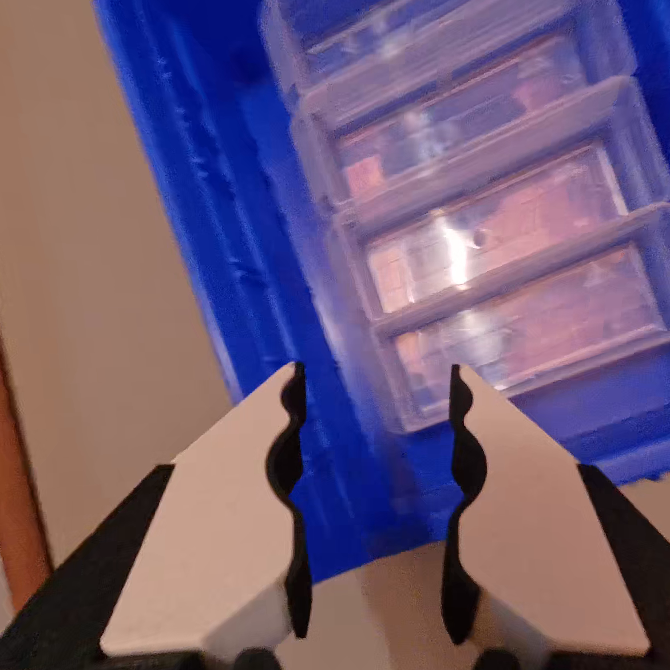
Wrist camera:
Input: In the actual world, the spot at (149, 658) is how far from the blue bin at (163, 105)?
1) 35.9 centimeters 2) 58.9 centimeters 3) 21.8 centimeters
Output: 3
Input: Let me know the depth of the blue bin at (163, 105).
1) 10.7 centimeters 2) 46.5 centimeters 3) 22.3 centimeters
Output: 3
Input: Estimate the distance that separates the spot at (94, 625) and the spot at (601, 213).
1) 45.9 centimeters 2) 26.4 centimeters
Output: 2
Input: how far away is the spot at (585, 149) from the camera in this shot
1) 12.2 centimeters 2) 6.1 centimeters 3) 24.4 centimeters
Output: 3
Input: Distance between the spot at (7, 312) and the spot at (272, 638) please
1) 170.0 centimeters 2) 366.4 centimeters 3) 36.6 centimeters 4) 78.9 centimeters
Output: 3
Input: What's the z-distance of the spot at (94, 625) from the camera?
1) 6.1 centimeters 2) 11.3 centimeters
Output: 1
Input: Is the spot at (272, 638) or is the spot at (601, 213) the farther one from the camera?
1) the spot at (272, 638) 2) the spot at (601, 213)
Output: 2
Input: Give an estimate of the distance between the spot at (585, 149) and the spot at (631, 322).
1) 14.1 centimeters 2) 9.2 centimeters
Output: 2
